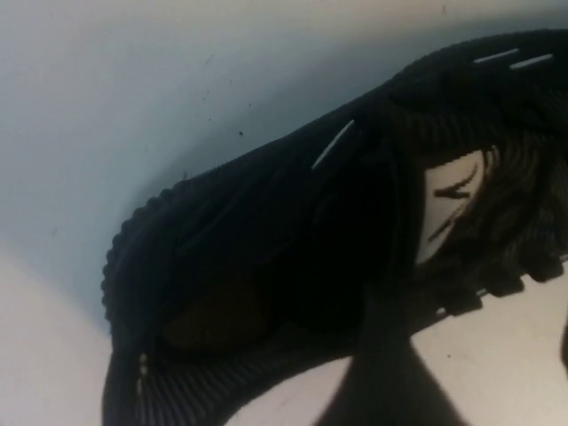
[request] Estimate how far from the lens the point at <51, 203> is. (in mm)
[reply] That's 235 mm.
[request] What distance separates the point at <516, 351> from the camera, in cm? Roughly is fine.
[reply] Close to 25 cm.
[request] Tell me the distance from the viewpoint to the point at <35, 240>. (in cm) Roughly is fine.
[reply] It's 23 cm away.
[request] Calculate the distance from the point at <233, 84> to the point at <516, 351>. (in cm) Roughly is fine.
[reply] Around 18 cm, point to point.
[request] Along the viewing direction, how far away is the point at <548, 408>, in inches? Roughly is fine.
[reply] The point at <548, 408> sits about 10 in away.
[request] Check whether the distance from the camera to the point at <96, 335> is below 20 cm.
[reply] no
